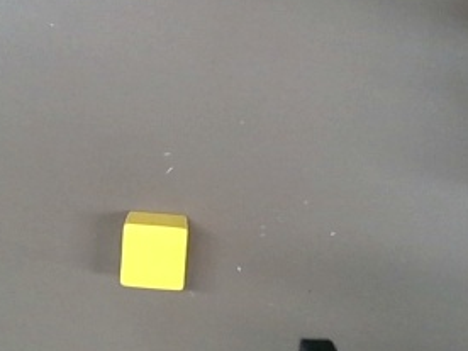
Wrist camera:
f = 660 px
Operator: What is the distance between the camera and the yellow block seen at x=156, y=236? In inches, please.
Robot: Roughly 20.0 inches.
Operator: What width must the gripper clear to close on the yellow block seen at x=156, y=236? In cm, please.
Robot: It measures about 4.9 centimeters.
